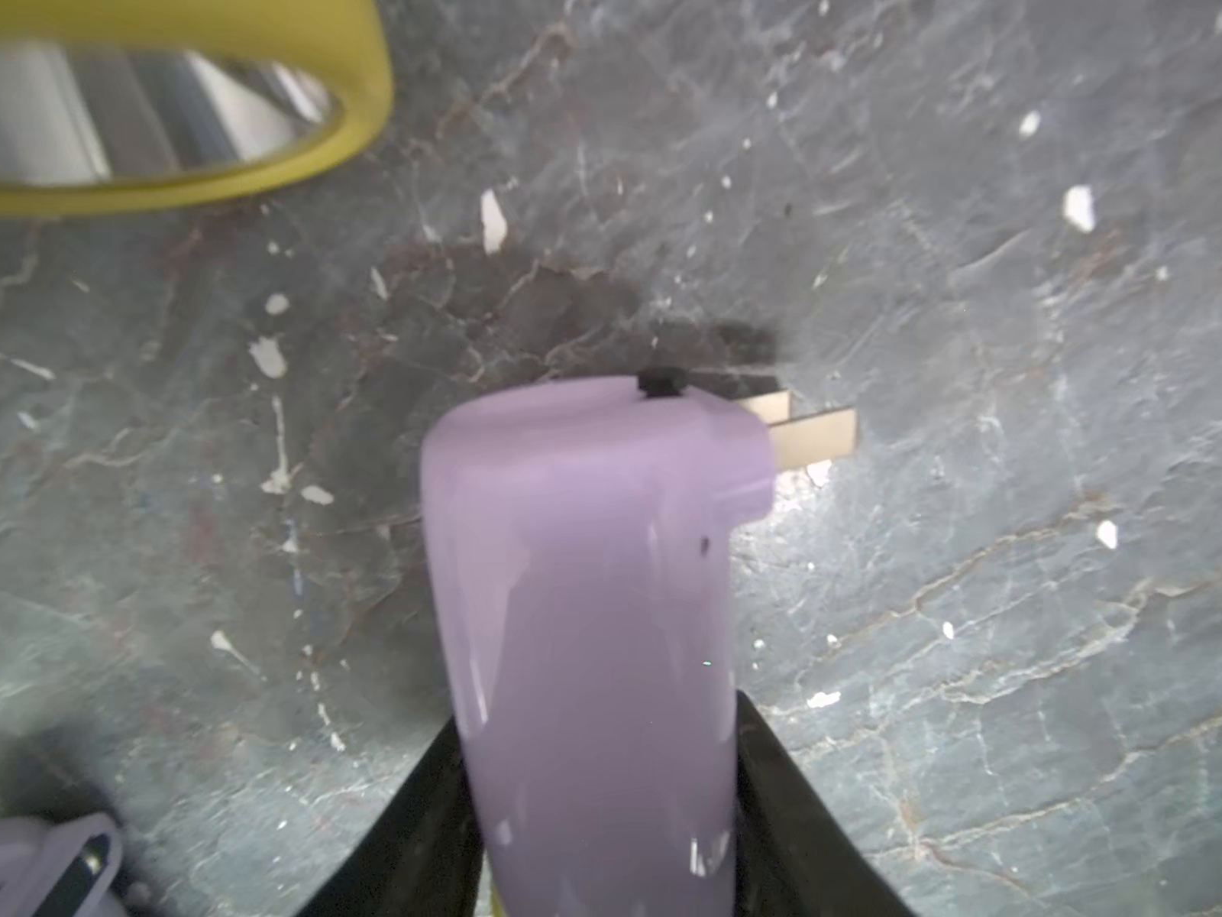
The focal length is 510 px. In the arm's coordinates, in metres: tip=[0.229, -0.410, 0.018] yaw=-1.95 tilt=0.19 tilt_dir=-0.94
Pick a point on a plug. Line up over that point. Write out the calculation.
Plug: at (811, 433)
Going straight down, the gripper lands at: (602, 722)
Gap right in the picture ≈ 0.033 m
Gap up in the picture ≈ 0.053 m
Picture right, in the arm's axes = (cos(yaw), sin(yaw)) = (cos(-1.95), sin(-1.95)) = (-0.370, -0.929)
Picture up, in the arm's axes = (-sin(yaw), cos(yaw)) = (0.929, -0.370)
Move = gap right × picture right + gap up × picture up = 0.033 × (-0.370, -0.929) + 0.053 × (0.929, -0.370) = (0.037, -0.050) m
Target = tip + move = (0.229, -0.410) + (0.037, -0.050) = (0.266, -0.460) m
Length of the move = √(0.037² + (-0.050)²) = 0.062 m
Lined up before the move (within 0.02 m)? 0.062 ≥ 0.02, so no
